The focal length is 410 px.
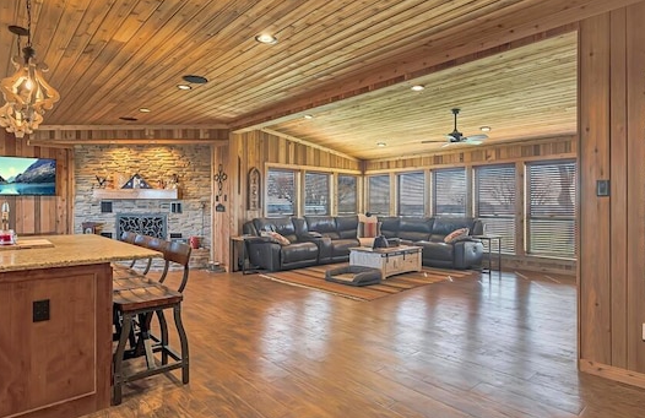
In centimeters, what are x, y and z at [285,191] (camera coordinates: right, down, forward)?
(-81, -37, 916)

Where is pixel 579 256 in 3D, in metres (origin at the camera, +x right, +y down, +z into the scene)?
(1.96, 0.36, 3.01)

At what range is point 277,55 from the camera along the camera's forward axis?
13.8 feet

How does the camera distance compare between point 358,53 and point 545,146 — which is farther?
point 545,146

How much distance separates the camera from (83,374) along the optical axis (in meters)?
2.45

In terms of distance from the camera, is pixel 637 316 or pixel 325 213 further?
pixel 325 213

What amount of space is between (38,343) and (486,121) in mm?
6560

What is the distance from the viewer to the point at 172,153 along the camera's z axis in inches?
324

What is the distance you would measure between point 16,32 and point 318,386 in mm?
3705

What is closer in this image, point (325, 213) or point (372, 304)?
point (372, 304)

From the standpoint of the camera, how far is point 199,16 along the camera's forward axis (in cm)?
332

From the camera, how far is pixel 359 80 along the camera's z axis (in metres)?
4.90

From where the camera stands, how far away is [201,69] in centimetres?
459

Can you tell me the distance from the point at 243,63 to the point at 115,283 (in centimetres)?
254

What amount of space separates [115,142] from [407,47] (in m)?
6.07

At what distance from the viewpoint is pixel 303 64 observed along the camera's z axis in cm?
450

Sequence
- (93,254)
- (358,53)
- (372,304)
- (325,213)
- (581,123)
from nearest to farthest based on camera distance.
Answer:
(93,254) → (581,123) → (358,53) → (372,304) → (325,213)

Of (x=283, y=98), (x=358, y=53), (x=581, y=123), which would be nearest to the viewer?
(x=581, y=123)

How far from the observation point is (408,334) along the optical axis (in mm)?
3822

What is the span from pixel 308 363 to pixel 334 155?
295 inches

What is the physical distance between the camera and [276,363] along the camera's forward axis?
3.15 metres

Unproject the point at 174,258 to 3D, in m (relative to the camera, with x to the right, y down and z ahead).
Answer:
(-1.09, 0.37, 3.09)

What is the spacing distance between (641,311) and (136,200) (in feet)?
25.8
